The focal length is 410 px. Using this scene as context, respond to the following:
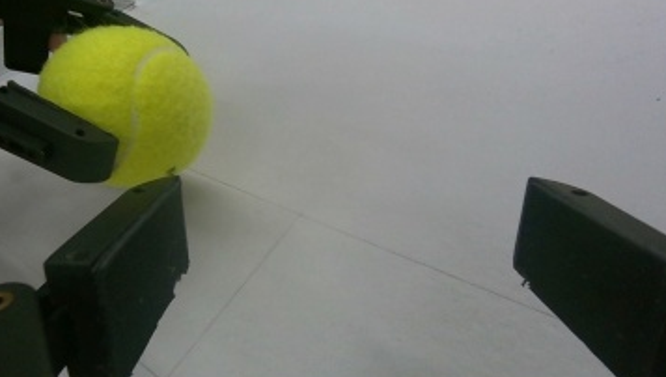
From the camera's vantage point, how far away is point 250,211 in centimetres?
21.0

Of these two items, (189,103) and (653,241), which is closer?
(653,241)

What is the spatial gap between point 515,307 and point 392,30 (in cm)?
23.9

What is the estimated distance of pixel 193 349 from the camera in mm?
162

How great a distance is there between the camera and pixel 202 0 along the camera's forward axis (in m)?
0.439

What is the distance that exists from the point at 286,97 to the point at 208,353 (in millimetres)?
175

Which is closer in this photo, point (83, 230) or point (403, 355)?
point (83, 230)

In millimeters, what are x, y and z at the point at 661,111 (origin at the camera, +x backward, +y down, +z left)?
(-219, -41, -172)

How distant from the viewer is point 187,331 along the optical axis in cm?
16.8

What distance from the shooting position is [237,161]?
239 mm

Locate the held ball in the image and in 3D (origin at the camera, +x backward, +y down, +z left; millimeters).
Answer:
[131,105], at (-142, -30, 73)

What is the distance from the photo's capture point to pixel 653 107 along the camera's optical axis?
0.222 m

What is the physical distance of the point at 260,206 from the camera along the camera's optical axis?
0.212 meters

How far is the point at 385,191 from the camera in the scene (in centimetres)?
20.7

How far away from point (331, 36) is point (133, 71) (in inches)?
8.65

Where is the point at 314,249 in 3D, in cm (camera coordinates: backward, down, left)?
(-18.9, 2.8, 0.9)

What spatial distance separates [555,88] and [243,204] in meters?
0.194

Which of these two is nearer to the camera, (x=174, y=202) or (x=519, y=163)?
(x=174, y=202)
